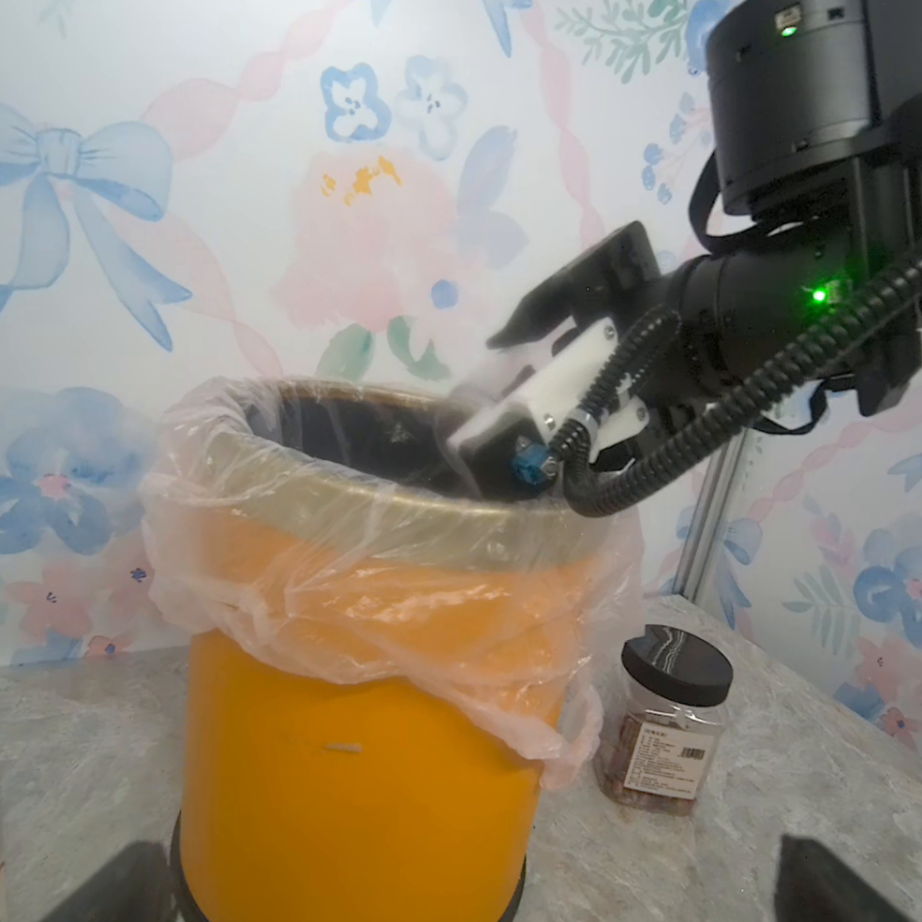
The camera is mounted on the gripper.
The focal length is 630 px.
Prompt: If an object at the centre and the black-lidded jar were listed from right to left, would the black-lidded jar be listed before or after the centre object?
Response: before

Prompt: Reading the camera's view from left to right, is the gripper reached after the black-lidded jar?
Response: no

